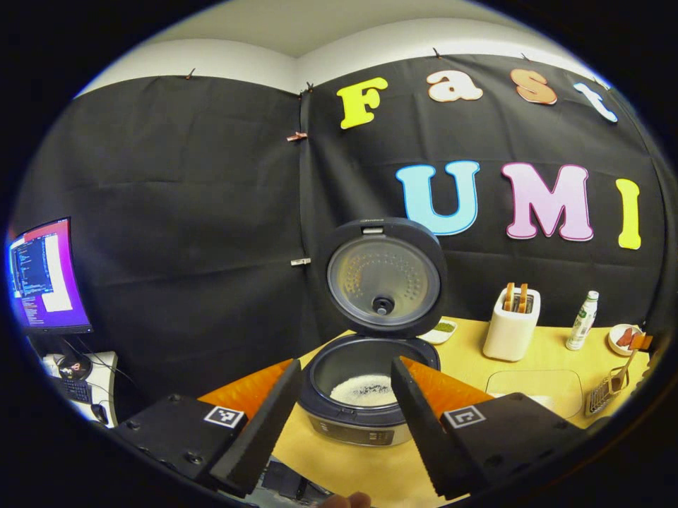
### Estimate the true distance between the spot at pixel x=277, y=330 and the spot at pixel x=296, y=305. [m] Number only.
0.174

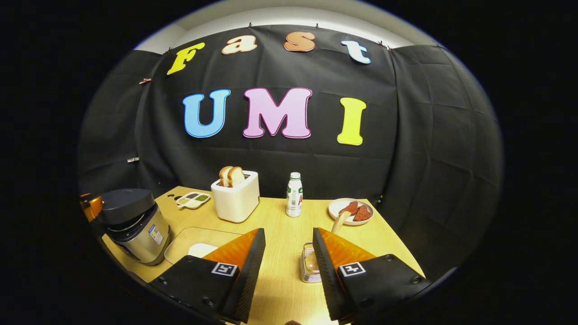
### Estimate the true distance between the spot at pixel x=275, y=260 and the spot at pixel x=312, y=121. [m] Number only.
0.713

